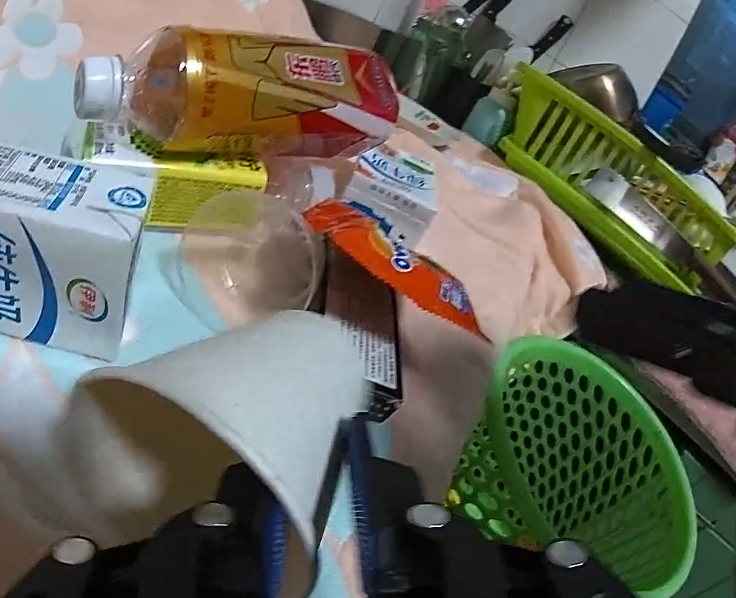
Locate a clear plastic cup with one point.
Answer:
(251, 263)

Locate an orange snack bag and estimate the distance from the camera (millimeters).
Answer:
(407,270), 190 millimeters

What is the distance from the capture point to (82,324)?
143 mm

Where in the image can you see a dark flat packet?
(366, 344)

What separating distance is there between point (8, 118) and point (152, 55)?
0.596 feet

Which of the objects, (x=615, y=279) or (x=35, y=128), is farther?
(x=615, y=279)

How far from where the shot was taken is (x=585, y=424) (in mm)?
451

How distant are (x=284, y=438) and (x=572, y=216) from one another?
2.082 feet

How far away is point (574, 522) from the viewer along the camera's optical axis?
1.475 ft

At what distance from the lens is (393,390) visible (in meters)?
0.19

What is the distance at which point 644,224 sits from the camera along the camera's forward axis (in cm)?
54.9

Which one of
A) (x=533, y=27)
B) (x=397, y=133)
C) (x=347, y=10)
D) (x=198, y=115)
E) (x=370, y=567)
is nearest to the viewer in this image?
(x=370, y=567)

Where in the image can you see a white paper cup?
(207, 426)

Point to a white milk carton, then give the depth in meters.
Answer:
(14, 248), 0.115 meters

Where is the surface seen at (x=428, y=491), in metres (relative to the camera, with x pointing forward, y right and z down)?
(0.185, 0.027, 0.083)

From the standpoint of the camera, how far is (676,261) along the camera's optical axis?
1.799ft

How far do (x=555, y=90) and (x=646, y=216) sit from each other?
21.0cm

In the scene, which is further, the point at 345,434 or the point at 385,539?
the point at 345,434

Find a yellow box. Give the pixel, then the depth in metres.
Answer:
[207, 189], 0.220 metres

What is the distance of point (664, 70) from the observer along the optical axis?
687 mm

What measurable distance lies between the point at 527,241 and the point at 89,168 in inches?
14.62

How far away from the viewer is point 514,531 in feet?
0.87

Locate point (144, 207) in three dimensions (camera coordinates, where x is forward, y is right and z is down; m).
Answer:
(0.139, -0.075, -0.032)
